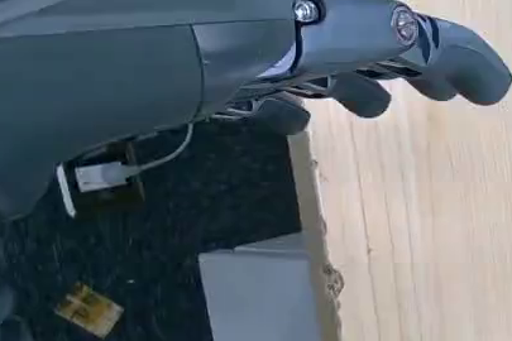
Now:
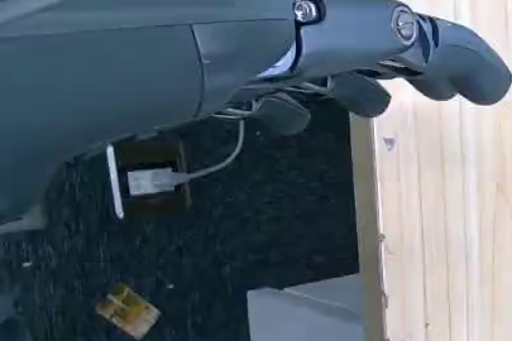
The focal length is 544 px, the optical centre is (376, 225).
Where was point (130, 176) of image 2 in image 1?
[78, 172]
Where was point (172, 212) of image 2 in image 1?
[126, 206]
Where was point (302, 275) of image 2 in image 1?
hidden
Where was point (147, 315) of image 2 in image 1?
[109, 312]
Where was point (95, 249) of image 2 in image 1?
[48, 249]
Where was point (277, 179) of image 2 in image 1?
[231, 166]
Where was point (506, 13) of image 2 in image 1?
out of view
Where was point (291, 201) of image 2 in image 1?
[248, 187]
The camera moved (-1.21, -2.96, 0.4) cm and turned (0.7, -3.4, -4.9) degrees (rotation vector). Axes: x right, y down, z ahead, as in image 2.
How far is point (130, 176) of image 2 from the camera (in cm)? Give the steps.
In image 1: (78, 172)
Lens distortion: small
Without the rotation = (78, 172) rotated by (-0.7, 3.4, 4.9) degrees = (124, 157)
Disparity in y = 157 − 176 = -19 px
Pixels from centre = 157 − 225 = -68 px
Depth = (focal length × move down − pixels from centre × move ahead) ÷ disparity = (544 × (-2.96) − (-68) × 0.4) ÷ (-19) = (-1610.24 − (-27.2)) ÷ (-19) = -1583.04 ÷ (-19) = 83.3 cm
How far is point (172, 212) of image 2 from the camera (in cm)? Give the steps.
In image 1: (126, 206)
Lens distortion: small
Without the rotation = (126, 206) rotated by (-0.7, 3.4, 4.9) degrees = (166, 194)
Disparity in y = 194 − 212 = -18 px
Pixels from centre = 194 − 225 = -31 px
Depth = (focal length × move down − pixels from centre × move ahead) ÷ disparity = (544 × (-2.96) − (-31) × 0.4) ÷ (-18) = (-1610.24 − (-12.4)) ÷ (-18) = -1597.84 ÷ (-18) = 88.8 cm
